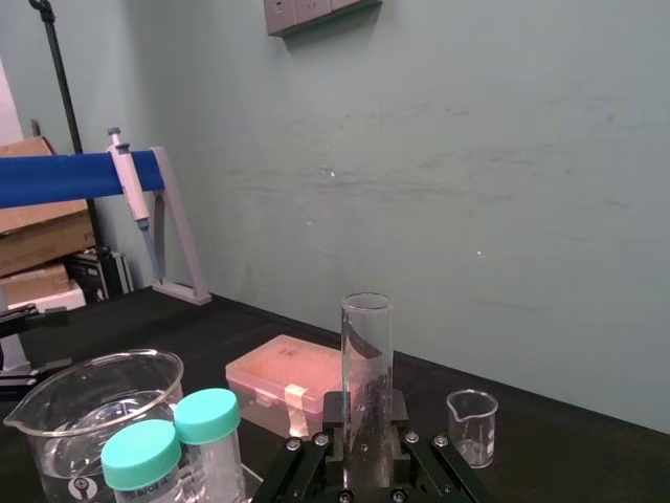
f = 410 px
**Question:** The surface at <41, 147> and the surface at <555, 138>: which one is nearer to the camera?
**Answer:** The nearer one is the surface at <555, 138>.

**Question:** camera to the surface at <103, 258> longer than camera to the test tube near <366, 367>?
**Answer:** yes

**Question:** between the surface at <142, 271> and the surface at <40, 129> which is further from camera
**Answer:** The surface at <40, 129>, by depth.

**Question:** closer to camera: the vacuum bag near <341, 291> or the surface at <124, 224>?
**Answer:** The camera can't see the vacuum bag from here.

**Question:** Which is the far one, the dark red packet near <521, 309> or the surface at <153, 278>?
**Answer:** This image doesn't seem to have a dark red packet in it.

